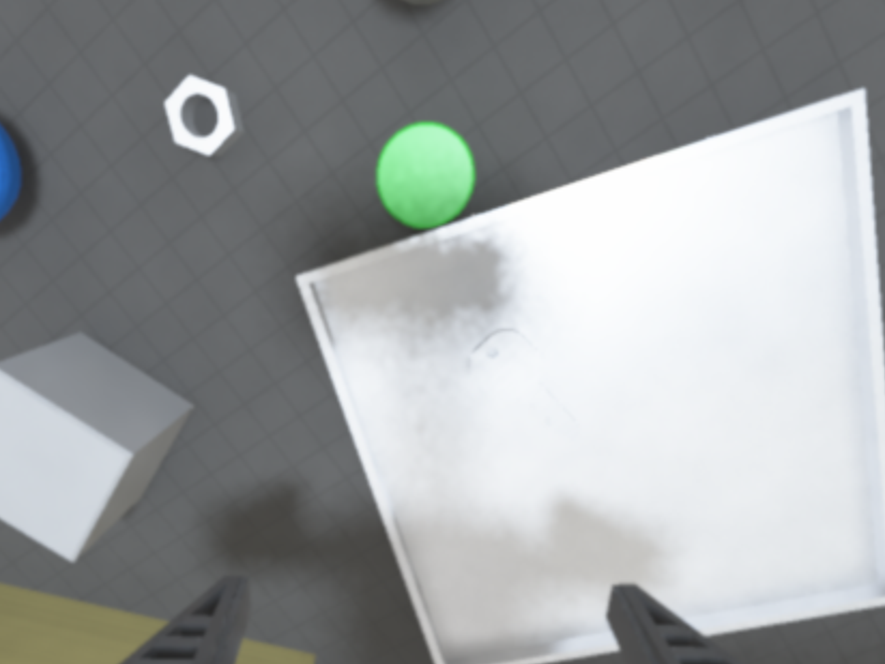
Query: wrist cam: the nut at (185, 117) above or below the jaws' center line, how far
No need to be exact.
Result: 11 cm up
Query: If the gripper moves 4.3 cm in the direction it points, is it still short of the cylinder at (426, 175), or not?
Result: yes
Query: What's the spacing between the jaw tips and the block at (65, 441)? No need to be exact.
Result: 12 cm
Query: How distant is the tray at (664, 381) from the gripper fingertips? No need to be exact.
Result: 12 cm
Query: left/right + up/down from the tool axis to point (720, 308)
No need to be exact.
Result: 10 cm to the right and 5 cm up
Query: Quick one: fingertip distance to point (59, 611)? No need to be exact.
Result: 20 cm
